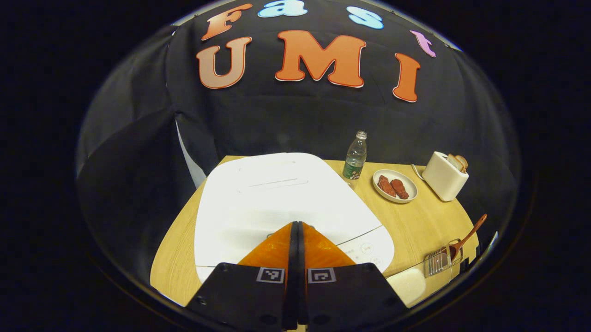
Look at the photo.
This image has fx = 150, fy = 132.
Which is farther from the spot the photo was taken from, the spot at pixel (373, 90) or the spot at pixel (402, 159)?
=> the spot at pixel (402, 159)
The spot at pixel (299, 101) — depth?
=> 0.520 m
The spot at pixel (174, 171) is less than 1 m from camera, true?
=> yes
Give me the depth of the spot at pixel (284, 68).
=> 0.428 m
Depth of the spot at pixel (326, 134) from the viewer?
=> 0.603 m
Range to the spot at pixel (305, 111)?
=> 0.544 m
